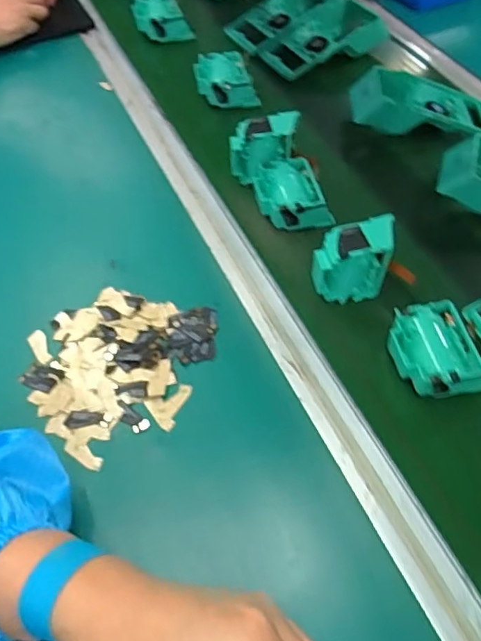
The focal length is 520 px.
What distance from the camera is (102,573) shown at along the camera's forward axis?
0.28 meters

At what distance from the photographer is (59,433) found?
1.425 feet

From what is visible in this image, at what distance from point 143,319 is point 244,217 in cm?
17.6

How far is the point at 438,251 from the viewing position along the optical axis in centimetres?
55.0

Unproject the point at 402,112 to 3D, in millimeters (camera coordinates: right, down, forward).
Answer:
(203, -261, 632)

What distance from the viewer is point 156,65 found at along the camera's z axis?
776 mm

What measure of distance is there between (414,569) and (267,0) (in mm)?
819

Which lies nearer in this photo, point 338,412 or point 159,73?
point 338,412

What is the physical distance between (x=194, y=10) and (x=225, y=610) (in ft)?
2.91

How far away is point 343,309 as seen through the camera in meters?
0.50

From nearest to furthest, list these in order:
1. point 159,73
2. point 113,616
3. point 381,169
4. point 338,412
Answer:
point 113,616
point 338,412
point 381,169
point 159,73

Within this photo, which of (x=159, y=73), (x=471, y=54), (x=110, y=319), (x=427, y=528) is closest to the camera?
(x=427, y=528)

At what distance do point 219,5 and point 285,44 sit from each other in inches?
7.13

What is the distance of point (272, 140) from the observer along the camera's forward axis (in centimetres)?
55.3

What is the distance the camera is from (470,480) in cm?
44.1

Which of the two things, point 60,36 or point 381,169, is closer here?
point 381,169

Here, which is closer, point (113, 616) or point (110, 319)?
point (113, 616)

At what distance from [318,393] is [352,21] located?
625mm

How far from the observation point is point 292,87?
28.43 inches

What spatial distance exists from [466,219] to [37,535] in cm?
51.1

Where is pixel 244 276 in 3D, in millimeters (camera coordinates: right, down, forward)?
(4, -44, 522)

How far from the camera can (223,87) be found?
2.174 feet

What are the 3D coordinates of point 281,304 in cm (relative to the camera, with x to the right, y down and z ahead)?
(4.1, -1.6, 51.2)
